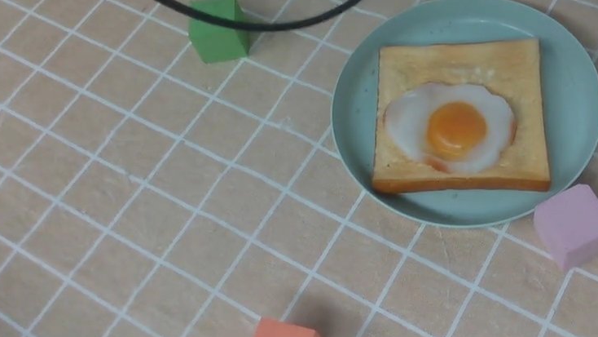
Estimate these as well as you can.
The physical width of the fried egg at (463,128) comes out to 3 inches.
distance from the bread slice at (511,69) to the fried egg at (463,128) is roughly 3 inches
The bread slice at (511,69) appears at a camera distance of 20 inches.
